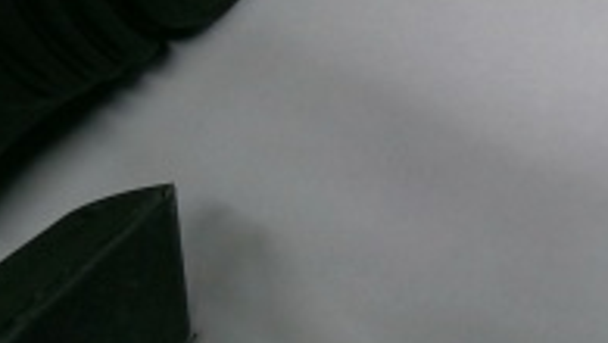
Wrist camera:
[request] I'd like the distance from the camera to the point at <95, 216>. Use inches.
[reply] Roughly 3.3in from the viewpoint.
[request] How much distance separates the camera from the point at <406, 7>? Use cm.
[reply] About 12.9cm.
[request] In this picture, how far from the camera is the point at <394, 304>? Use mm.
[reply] It's about 106mm away.
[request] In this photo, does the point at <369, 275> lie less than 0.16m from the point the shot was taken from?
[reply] yes
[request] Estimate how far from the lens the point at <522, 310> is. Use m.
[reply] Estimated at 0.101m.
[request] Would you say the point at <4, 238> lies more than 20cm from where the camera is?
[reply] no
